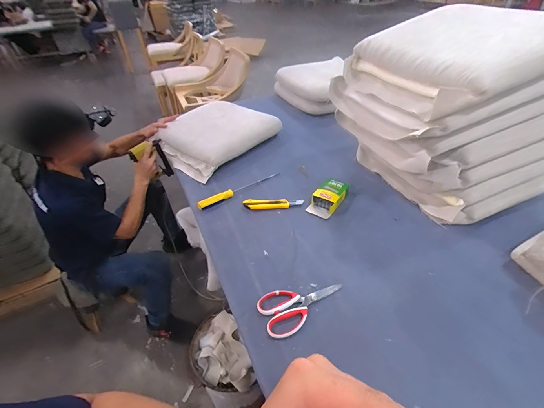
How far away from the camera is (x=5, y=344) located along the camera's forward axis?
5.136 ft

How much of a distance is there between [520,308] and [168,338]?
1.394 m

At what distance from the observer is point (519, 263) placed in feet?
2.191

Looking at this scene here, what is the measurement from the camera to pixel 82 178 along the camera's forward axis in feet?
4.202

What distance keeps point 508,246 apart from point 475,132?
1.047 feet

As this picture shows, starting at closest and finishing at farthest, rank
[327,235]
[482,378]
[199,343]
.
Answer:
[482,378], [327,235], [199,343]

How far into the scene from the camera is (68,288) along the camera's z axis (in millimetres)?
1420

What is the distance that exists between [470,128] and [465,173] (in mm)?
121

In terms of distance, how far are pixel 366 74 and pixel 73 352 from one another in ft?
6.313

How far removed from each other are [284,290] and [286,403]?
49.1cm

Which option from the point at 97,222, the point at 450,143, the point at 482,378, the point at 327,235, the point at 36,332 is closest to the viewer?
the point at 482,378

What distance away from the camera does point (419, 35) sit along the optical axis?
75.9cm

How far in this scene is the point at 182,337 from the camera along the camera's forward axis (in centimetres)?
140.3

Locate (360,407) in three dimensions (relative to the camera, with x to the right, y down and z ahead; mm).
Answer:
(47, 108, 150)

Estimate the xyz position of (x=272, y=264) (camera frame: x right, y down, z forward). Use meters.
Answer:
(0.002, 0.156, 0.723)

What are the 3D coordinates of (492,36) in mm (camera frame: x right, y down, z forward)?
(512, -388, 653)

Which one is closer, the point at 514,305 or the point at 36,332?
the point at 514,305

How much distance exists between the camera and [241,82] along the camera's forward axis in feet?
7.080

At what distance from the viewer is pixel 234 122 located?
124.5 cm

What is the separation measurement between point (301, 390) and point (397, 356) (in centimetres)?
47.5

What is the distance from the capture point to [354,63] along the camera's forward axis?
880 mm

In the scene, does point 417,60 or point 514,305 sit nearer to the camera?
point 514,305
